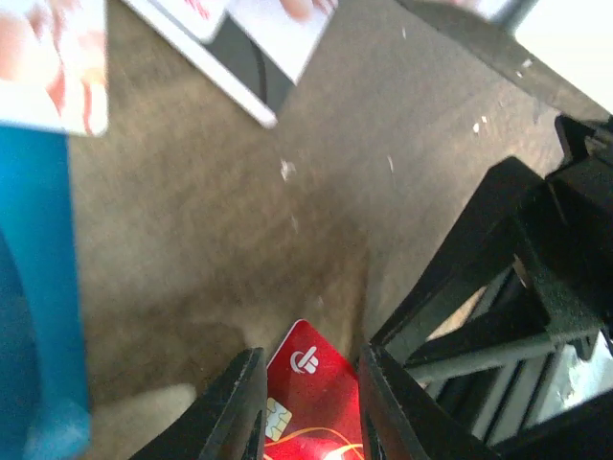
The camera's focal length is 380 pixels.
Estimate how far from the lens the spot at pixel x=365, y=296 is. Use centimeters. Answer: 12.7 centimetres
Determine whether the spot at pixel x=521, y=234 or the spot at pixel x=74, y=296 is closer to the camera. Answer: the spot at pixel x=74, y=296
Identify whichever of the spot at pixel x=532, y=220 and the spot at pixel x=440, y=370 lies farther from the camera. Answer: the spot at pixel x=440, y=370
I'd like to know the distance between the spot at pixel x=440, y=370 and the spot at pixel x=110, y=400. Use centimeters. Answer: 9.5 centimetres
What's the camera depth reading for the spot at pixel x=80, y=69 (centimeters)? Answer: 7.3 centimetres
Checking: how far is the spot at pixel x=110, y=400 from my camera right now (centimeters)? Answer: 7.7 centimetres
